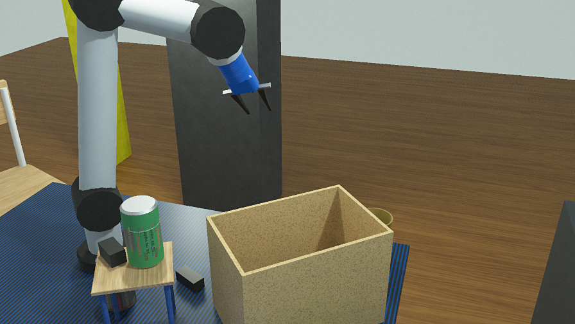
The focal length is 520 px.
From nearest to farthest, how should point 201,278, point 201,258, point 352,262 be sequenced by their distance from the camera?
point 352,262, point 201,278, point 201,258

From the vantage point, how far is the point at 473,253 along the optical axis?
8.149 ft

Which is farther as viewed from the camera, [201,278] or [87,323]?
[201,278]

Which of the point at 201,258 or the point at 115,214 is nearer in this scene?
the point at 115,214

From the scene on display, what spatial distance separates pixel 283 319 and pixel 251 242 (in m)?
0.197

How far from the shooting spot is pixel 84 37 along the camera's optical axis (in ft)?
3.305

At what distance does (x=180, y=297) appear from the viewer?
112.7 cm

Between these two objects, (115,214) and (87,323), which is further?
(115,214)

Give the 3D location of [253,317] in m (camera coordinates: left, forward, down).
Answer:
(0.058, 0.897, 0.268)

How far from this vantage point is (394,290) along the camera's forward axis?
114.4 centimetres

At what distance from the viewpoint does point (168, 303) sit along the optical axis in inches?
37.41

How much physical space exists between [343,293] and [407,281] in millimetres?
1425

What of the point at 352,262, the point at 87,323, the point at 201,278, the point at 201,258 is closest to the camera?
the point at 352,262

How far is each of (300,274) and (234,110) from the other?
1.651 m

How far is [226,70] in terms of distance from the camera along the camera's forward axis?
3.640 feet

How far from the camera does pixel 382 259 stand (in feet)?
3.212

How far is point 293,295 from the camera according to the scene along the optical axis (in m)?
0.917

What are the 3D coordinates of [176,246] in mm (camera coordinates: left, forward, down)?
(276, 1294, 211)

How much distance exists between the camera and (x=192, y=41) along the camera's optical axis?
3.367 ft

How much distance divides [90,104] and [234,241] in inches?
15.91

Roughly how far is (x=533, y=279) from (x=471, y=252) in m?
0.293

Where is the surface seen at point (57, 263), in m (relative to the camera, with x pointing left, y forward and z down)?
(0.547, 1.232, 0.242)

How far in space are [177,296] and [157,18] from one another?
0.582m
